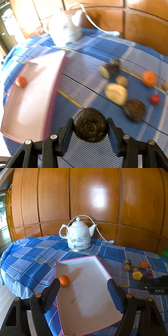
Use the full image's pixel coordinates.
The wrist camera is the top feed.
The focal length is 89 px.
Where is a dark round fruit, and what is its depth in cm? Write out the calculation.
Pixel: (90, 124)
Edge pixels: (74, 127), (107, 123)
Span in the image = √((107 - 74)² + (127 - 123)²) = 33 px
Actual span ≈ 4.0 cm
Depth = focal length · actual span / span in the image = 89 · 4.0 / 33 = 10.8 cm
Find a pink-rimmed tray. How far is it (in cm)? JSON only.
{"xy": [54, 87], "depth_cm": 20.0}
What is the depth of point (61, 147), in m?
0.065
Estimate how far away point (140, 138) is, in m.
0.142
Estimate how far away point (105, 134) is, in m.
0.101
